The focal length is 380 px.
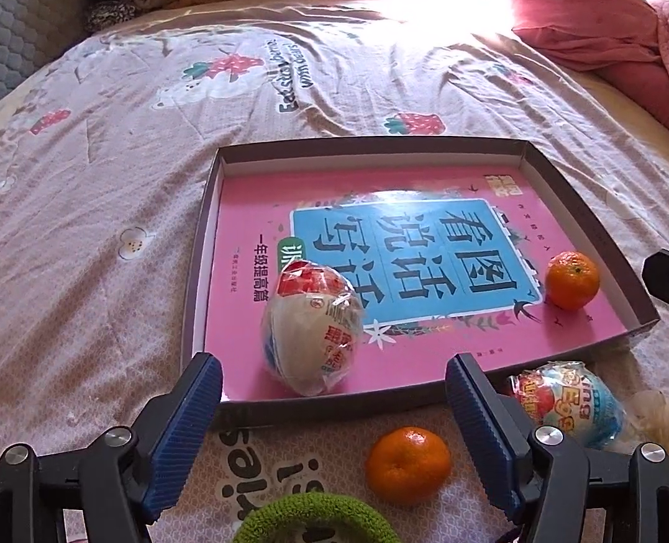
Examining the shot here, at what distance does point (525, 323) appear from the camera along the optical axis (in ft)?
0.749

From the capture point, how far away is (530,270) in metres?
0.259

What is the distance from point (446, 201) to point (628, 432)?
22.6 cm

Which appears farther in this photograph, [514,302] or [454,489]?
[514,302]

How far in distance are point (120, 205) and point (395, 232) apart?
0.749ft

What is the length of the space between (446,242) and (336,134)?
0.176 metres

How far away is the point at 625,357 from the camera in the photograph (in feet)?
0.690

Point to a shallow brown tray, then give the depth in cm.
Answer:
(585,218), 26.9 cm

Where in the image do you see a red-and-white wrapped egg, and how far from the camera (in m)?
(313, 336), 0.173 m

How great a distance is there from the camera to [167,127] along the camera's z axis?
1.212 feet

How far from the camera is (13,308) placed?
0.213m

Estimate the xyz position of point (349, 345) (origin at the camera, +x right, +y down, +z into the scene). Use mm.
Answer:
(7, 35, 181)

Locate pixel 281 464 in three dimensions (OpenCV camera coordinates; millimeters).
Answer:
(-27, 96, 172)

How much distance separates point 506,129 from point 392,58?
22.2cm

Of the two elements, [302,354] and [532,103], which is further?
[532,103]

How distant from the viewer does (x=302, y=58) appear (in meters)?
0.496

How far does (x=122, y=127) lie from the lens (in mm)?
372

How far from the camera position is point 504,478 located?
68 mm

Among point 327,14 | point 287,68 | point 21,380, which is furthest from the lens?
point 327,14
